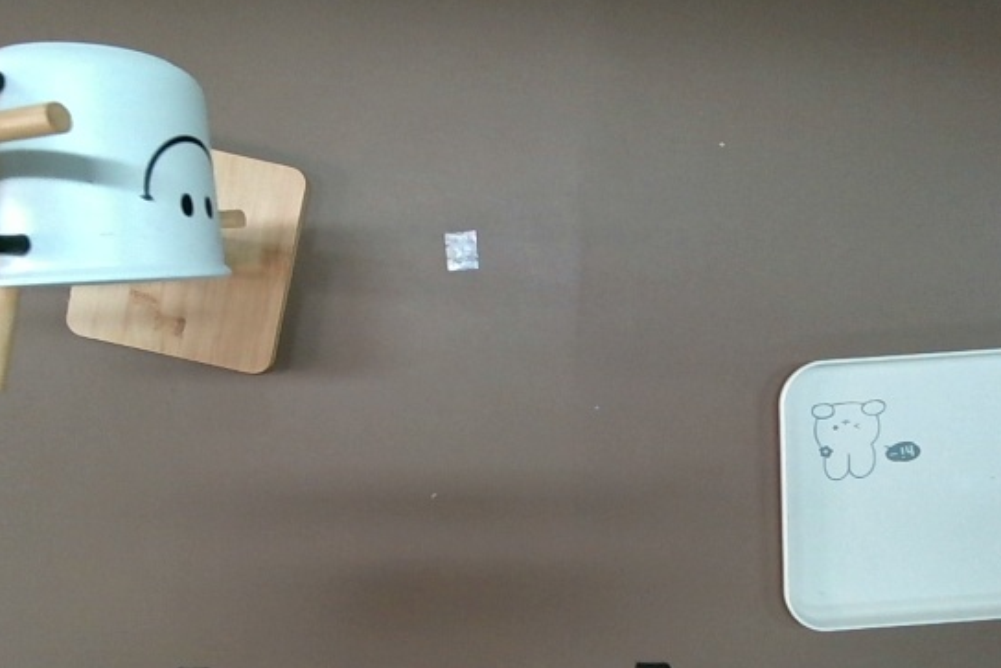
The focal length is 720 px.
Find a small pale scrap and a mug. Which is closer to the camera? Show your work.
Small pale scrap: pixel (460, 243), depth ~ 55.1 cm
Mug: pixel (109, 201), depth ~ 26.9 cm
Depths: 26.9 < 55.1
Closer: mug
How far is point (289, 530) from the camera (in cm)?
57.1
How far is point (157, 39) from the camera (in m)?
0.54
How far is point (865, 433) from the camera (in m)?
0.56
